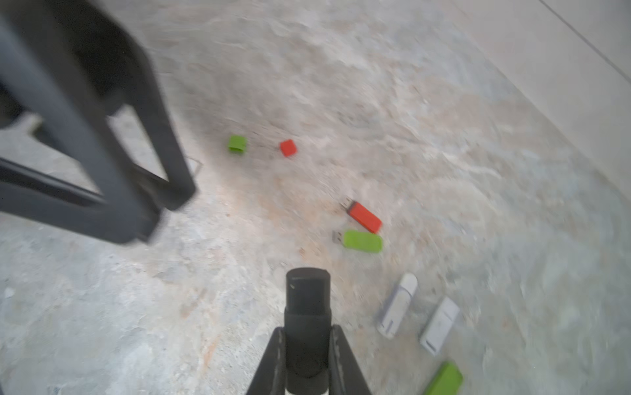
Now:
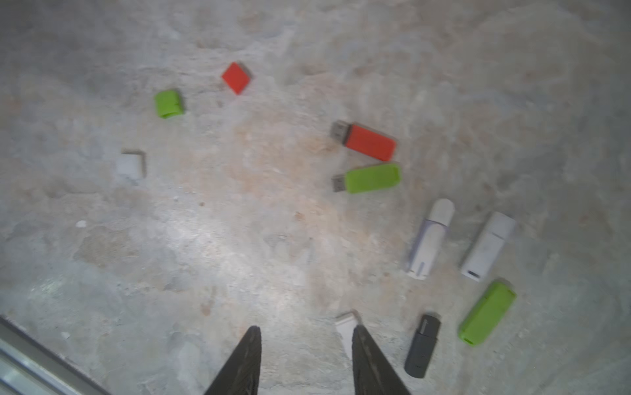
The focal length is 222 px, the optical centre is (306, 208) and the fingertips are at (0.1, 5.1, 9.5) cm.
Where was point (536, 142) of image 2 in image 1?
[469, 256]
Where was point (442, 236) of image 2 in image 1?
[408, 303]
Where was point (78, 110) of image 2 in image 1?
[170, 121]
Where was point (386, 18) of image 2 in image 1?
[384, 155]
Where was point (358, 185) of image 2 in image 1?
[351, 243]
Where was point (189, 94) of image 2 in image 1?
[252, 144]
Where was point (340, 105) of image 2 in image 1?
[349, 188]
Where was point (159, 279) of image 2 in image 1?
[155, 265]
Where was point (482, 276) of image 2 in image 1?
[437, 351]
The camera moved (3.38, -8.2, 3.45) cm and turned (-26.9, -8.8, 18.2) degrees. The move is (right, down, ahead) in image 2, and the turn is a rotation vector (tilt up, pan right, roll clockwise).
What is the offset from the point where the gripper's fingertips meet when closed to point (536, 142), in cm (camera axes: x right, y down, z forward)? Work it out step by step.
Same point in image 1: (469, 256)
Lens distortion: small, but non-square pixels can throw off triangulation
Depth ~ 18.5 cm
Right of the camera ~ 19.2 cm
Down from the camera ~ -5.2 cm
Offset = (right, down, depth) - fingertips = (19.2, -5.2, 18.5) - (0.1, 5.1, 9.5) = (19.1, -10.3, 9.0) cm
Would closing now pinch that exact spot? no
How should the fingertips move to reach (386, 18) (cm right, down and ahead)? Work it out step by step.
Same point in image 1: (384, 155)
Lens distortion: small, but non-square pixels can throw off triangulation
Depth ~ 17.8 cm
Right of the camera ~ 6.5 cm
Down from the camera ~ -14.2 cm
Offset = (right, down, depth) - fingertips = (6.5, -14.2, 17.8) - (0.1, 5.1, 9.5) = (6.4, -19.3, 8.3) cm
Would closing now pinch that exact spot? no
